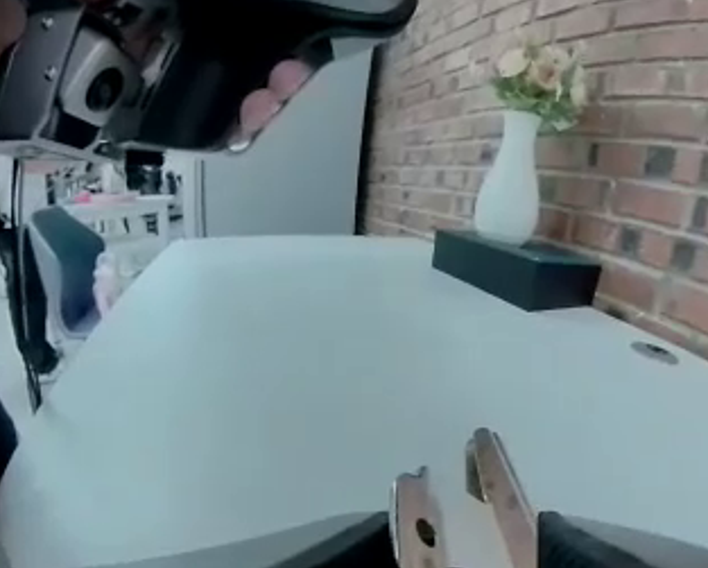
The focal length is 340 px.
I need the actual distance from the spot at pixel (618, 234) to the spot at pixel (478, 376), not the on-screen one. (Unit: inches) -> The 3D distance between the spot at pixel (618, 234) and the spot at pixel (478, 376) comes to 14.4 in.
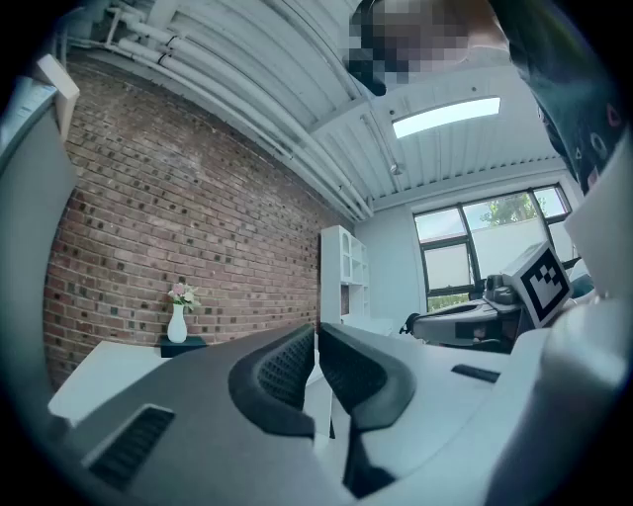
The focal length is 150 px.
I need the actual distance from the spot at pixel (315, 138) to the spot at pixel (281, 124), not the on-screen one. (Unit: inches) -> The 3D distance between the spot at pixel (315, 138) and the spot at pixel (281, 124) comes to 17.4 in.
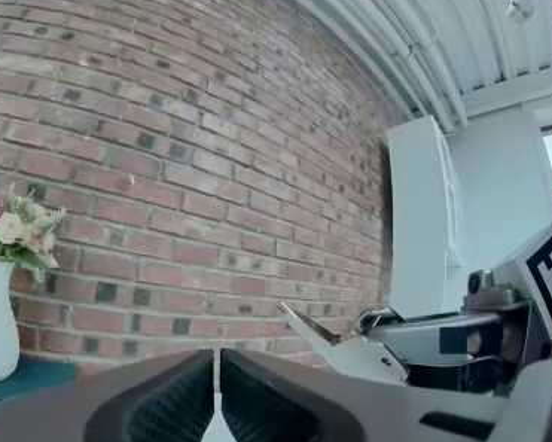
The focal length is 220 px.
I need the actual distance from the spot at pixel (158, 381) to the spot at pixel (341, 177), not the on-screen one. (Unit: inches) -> The 3D distance between the spot at pixel (158, 381) and the spot at pixel (341, 177) comes to 40.5 in.
